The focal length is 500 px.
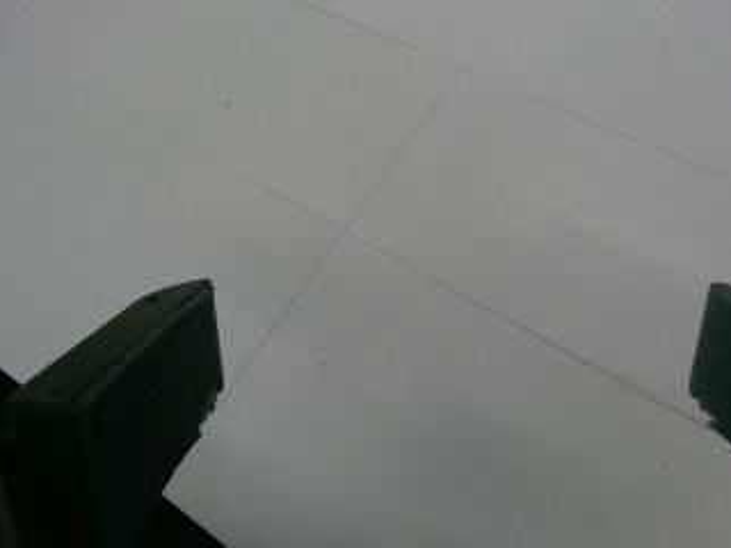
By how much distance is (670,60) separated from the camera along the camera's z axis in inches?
8.05

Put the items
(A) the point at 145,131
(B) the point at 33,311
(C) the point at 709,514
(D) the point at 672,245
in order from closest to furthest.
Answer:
(C) the point at 709,514, (D) the point at 672,245, (B) the point at 33,311, (A) the point at 145,131

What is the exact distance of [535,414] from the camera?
15.9 centimetres

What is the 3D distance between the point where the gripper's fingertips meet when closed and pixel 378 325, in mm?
69

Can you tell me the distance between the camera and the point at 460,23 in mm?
226

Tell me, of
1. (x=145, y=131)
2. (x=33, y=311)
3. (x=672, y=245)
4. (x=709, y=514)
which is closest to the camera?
(x=709, y=514)

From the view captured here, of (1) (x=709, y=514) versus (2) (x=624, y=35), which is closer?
(1) (x=709, y=514)

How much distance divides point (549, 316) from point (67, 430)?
148 millimetres

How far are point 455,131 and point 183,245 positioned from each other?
0.389 feet

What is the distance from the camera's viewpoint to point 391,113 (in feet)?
0.696

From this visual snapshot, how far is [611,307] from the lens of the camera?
0.169 metres

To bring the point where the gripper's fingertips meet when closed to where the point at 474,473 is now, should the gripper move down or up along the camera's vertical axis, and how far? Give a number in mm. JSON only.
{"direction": "down", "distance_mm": 57}

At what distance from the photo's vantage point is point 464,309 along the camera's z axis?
176mm

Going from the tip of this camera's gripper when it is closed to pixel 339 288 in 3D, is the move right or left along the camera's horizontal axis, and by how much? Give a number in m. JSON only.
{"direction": "left", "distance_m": 0.028}

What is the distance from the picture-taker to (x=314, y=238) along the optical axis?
0.638ft

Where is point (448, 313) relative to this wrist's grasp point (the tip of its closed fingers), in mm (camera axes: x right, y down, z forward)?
(11, 8, 65)

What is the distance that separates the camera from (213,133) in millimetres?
220

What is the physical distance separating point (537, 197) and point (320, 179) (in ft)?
0.285

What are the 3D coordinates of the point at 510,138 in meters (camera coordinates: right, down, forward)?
(0.060, -0.056, 0.200)

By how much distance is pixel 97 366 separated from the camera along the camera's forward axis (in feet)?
0.225

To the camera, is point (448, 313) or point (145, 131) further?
point (145, 131)

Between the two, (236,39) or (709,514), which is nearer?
(709,514)

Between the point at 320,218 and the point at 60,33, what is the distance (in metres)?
0.174

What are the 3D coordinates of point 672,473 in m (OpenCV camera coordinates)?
(0.096, 0.063, 0.147)

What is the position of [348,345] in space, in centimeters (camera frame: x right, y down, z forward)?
(-0.6, 2.5, 17.6)

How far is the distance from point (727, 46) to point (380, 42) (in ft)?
0.504

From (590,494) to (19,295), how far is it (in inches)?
8.59
